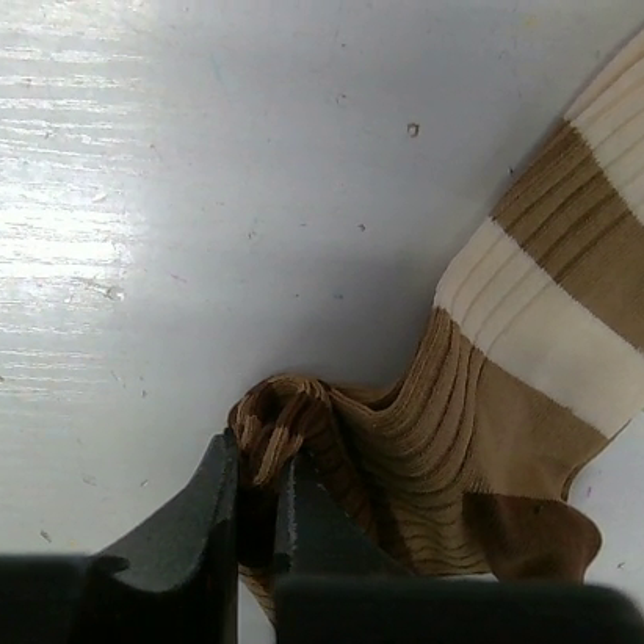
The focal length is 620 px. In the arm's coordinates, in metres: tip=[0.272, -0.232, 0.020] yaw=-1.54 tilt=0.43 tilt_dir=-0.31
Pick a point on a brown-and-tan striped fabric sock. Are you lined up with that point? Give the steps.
Brown-and-tan striped fabric sock: at (643, 238)
Spot straight below the gripper: (263, 422)
Offset right in the image ≈ 0.091 m
Offset up in the image ≈ 0.047 m
Image right, in the arm's axes = (cos(yaw), sin(yaw)) = (cos(-1.54), sin(-1.54)) = (0.031, -1.000)
Image up, in the arm's axes = (-sin(yaw), cos(yaw)) = (1.000, 0.031)
Move = offset right × image right + offset up × image up = 0.091 × (0.031, -1.000) + 0.047 × (1.000, 0.031) = (0.050, -0.090) m
New position = tip + move = (0.272, -0.232) + (0.050, -0.090) = (0.322, -0.322) m
Distance to move = √(0.050² + (-0.090)²) = 0.103 m
Lined up (within 0.02 m)? 0.103 ≥ 0.02, so no
